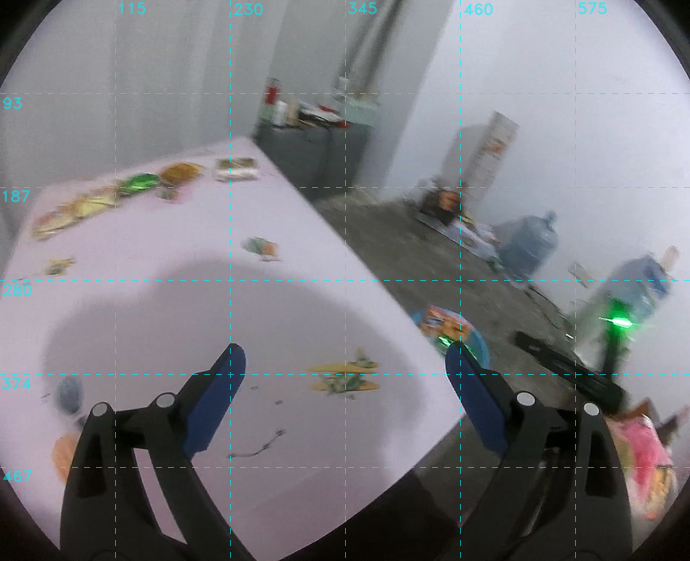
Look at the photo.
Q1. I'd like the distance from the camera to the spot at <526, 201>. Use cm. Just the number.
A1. 129

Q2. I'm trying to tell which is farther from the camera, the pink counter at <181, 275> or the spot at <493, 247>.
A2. spot at <493, 247>

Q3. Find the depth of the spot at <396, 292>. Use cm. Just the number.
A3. 104

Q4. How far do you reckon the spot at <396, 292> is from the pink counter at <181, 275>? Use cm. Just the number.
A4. 87

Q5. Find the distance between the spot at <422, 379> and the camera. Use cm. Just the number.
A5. 26

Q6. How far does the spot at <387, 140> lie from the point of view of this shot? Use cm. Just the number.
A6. 130

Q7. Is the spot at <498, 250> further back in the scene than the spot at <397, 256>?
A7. Yes.

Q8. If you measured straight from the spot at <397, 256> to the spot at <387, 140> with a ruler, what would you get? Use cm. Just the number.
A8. 65

